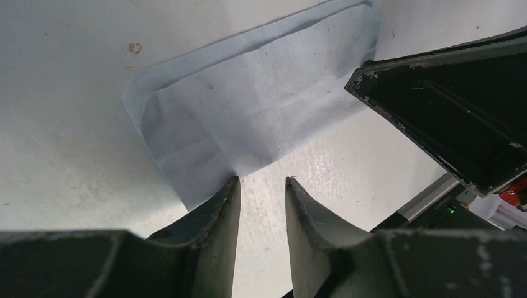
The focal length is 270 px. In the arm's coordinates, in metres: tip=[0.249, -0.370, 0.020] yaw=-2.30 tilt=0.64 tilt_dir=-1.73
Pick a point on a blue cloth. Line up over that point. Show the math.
Blue cloth: pixel (248, 105)
Where the gripper would land: (253, 172)
Error right in the image ≈ -0.001 m
Error up in the image ≈ 0.042 m
Image right, in the arm's axes = (cos(yaw), sin(yaw)) = (cos(-2.30), sin(-2.30)) = (-0.666, -0.746)
Image up, in the arm's axes = (-sin(yaw), cos(yaw)) = (0.746, -0.666)
Move = error right × image right + error up × image up = -0.001 × (-0.666, -0.746) + 0.042 × (0.746, -0.666) = (0.032, -0.027) m
Target = tip + move = (0.249, -0.370) + (0.032, -0.027) = (0.281, -0.397) m
Distance to move = √(0.032² + (-0.027)²) = 0.042 m
Already lined up (within 0.02 m)? 0.042 ≥ 0.02, so no
